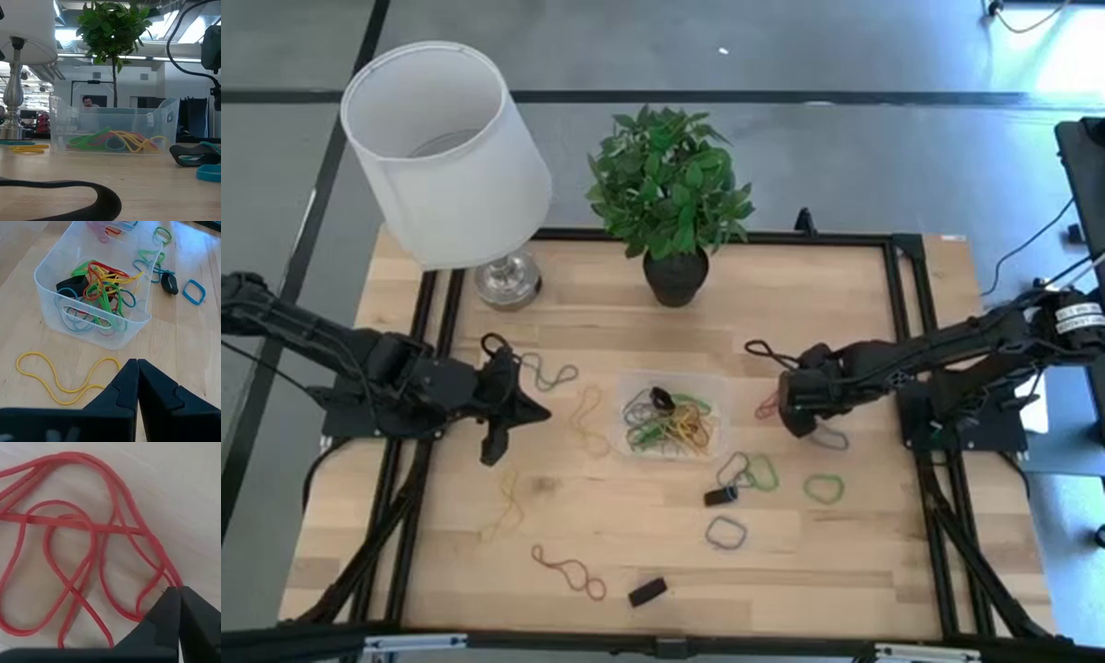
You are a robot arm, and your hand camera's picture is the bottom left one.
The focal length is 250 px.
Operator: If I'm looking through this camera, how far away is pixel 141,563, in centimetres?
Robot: Approximately 11.5 cm
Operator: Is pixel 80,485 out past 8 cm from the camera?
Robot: Yes
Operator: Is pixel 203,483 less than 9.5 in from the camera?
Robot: Yes
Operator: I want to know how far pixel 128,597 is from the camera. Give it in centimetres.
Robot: Approximately 11.8 cm
